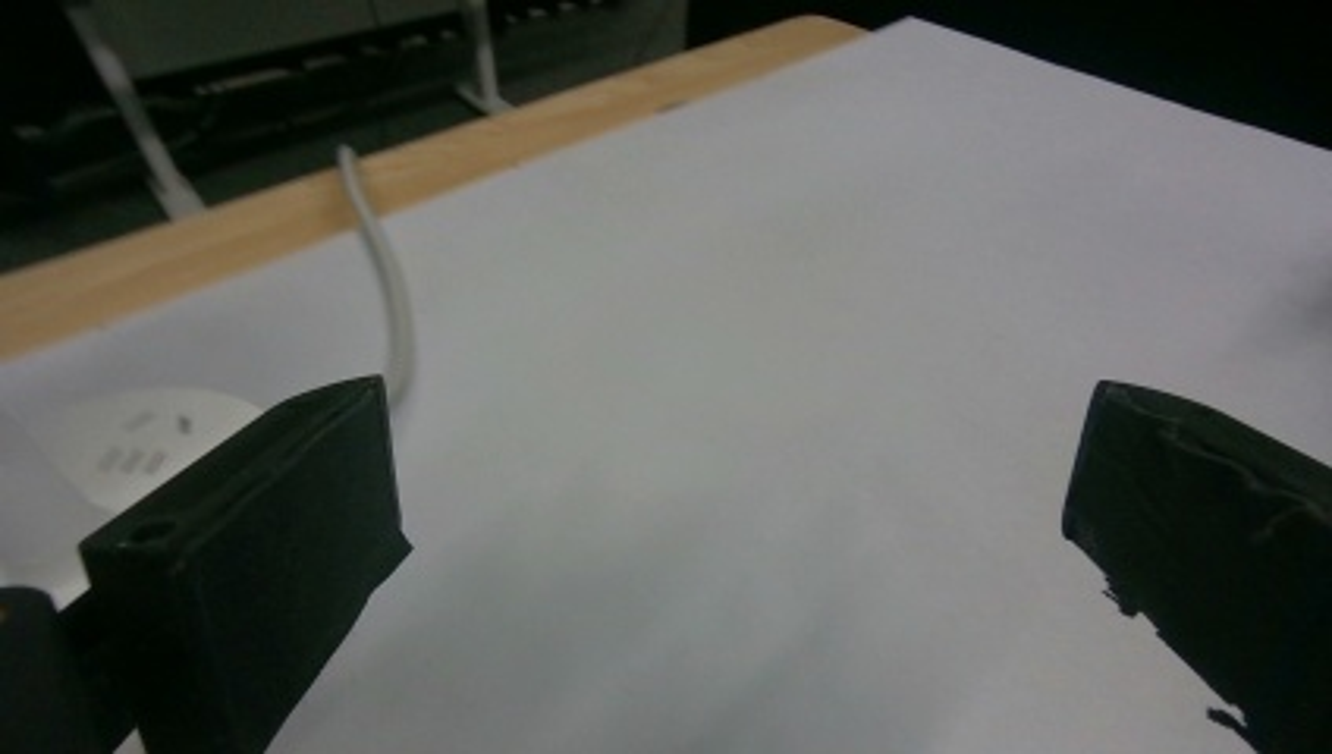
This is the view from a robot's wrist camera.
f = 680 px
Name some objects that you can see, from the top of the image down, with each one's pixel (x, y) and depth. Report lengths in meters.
white cable: [400, 369]; 0.259 m
white power strip: [80, 466]; 0.188 m

